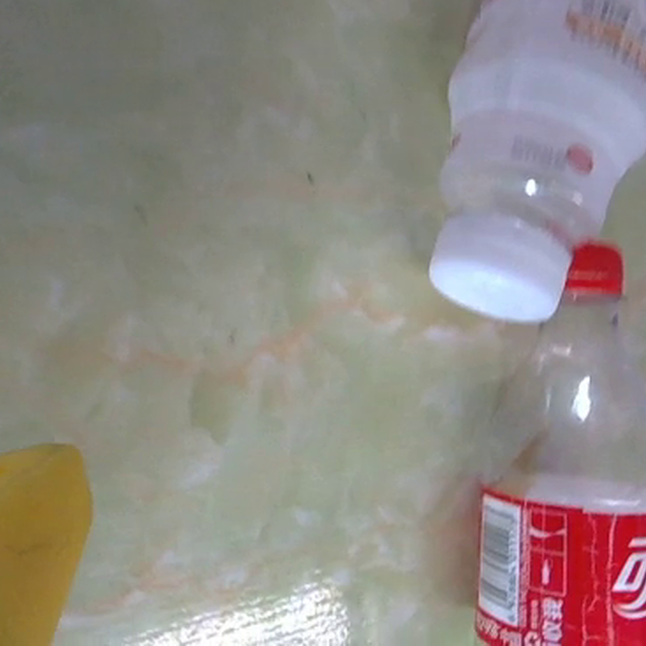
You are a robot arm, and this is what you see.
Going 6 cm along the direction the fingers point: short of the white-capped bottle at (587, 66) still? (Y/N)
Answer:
Y
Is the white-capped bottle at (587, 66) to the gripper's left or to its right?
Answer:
Right
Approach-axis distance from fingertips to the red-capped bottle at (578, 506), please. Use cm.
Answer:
6.7 cm
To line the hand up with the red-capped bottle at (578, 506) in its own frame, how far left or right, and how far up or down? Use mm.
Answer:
52 mm to the right and 97 mm down
